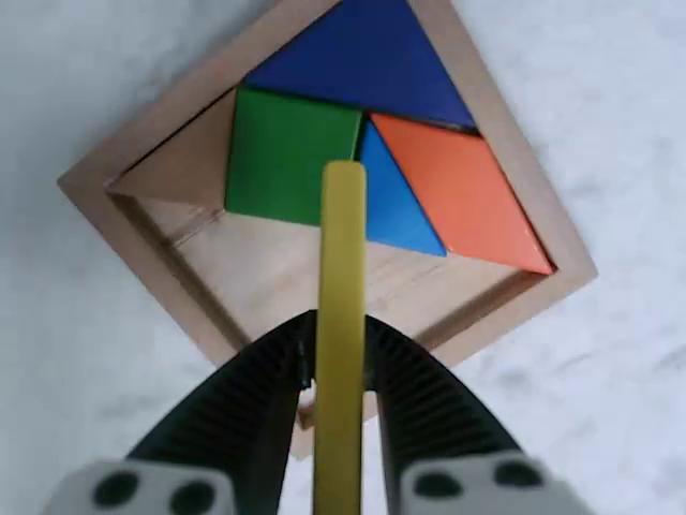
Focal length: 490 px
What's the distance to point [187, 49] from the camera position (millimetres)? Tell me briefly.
About 148 mm.

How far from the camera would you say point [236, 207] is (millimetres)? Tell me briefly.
I'd say 156 mm.

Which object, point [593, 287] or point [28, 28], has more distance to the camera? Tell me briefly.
Point [593, 287], it's more distant.

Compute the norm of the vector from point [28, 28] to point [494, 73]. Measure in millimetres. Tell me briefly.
They're about 142 mm apart.

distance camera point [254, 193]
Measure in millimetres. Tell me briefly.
It's about 155 mm away.

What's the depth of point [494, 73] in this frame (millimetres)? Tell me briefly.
I'd estimate 158 mm.

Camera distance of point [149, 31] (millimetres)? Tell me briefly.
It's 145 mm away.

